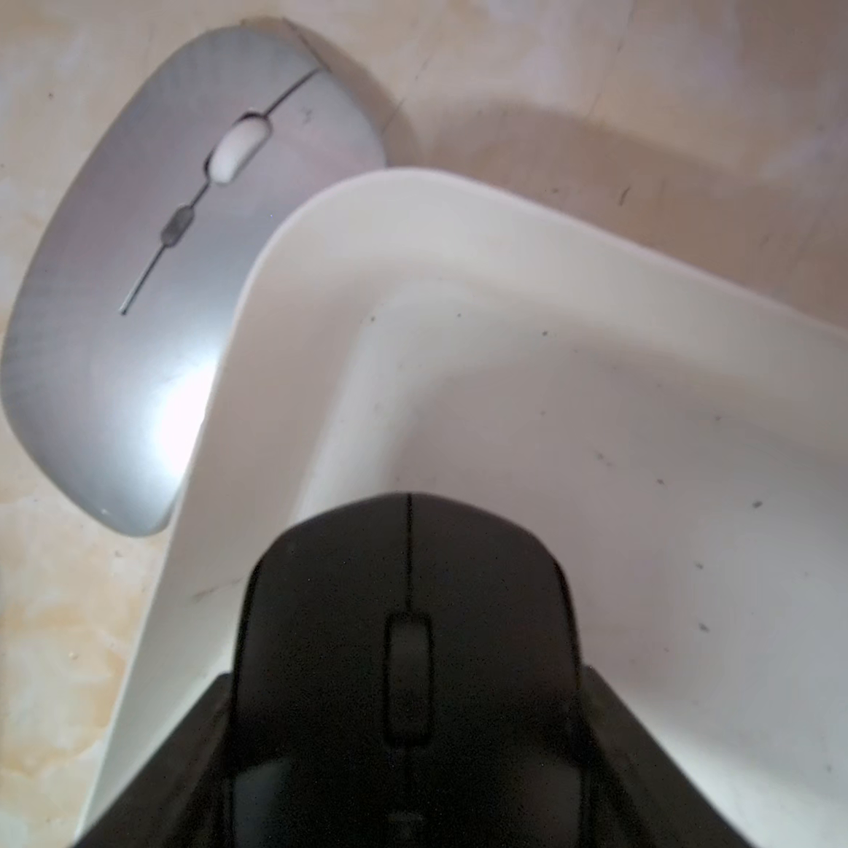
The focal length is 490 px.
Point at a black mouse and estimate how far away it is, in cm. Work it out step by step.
Position in the image: (359, 712)
Endpoints: (232, 683), (579, 683)
Size in pixels = 579 − 232 = 347 px
True size ≈ 5.1 cm
Distance from the camera = focal length × true size ÷ size in pixels = 490 × 5.1 ÷ 347 = 7.2 cm
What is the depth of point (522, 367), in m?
0.108
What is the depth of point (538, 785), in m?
0.066
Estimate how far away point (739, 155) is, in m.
0.102
